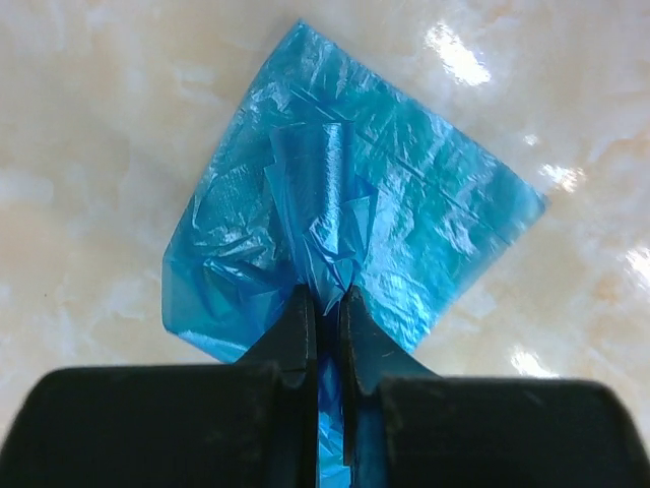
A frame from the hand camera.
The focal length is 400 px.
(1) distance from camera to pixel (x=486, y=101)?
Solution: Its depth is about 0.145 meters.
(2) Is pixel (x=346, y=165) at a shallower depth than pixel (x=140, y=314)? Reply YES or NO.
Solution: YES
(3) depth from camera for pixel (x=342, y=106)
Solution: Its depth is about 0.142 meters.
